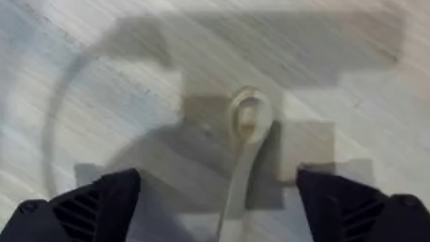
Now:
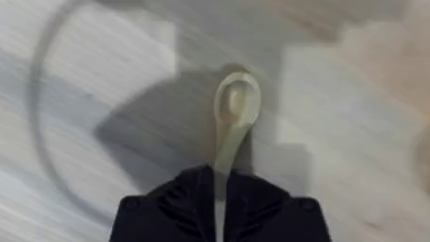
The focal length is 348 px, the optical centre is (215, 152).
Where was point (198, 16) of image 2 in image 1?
[292, 41]
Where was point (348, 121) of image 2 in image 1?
[427, 151]
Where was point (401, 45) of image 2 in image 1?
out of view
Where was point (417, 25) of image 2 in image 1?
out of view
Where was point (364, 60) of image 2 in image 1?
out of view
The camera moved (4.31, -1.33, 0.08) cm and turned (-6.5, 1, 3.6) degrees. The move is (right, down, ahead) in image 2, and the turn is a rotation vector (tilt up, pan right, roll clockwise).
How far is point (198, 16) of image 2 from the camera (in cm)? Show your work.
Match in image 1: (292, 41)
Lens distortion: small
Corrected for the turn = (292, 41) rotated by (6.5, -1, -3.6) degrees = (280, -9)
Shift in x = 280 - 198 = 82 px
Pixels from centre = 280 - 215 = 65 px
Depth = (focal length * move right - pixels from centre * move ahead) / shift = (348 * 4.31 - 65 * 0.08) / 82 = (1499.88 - 5.2) / 82 = 1494.68 / 82 = 18.2 cm
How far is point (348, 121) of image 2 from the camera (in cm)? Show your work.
Match in image 1: (427, 151)
Lens distortion: small
Corrected for the turn = (427, 151) rotated by (6.5, -1, -3.6) degrees = (419, 98)
Shift in x = 419 - 348 = 71 px
Pixels from centre = 419 - 215 = 204 px
Depth = (focal length * move right - pixels from centre * move ahead) / shift = (348 * 4.31 - 204 * 0.08) / 71 = (1499.88 - 16.32) / 71 = 1483.56 / 71 = 20.9 cm
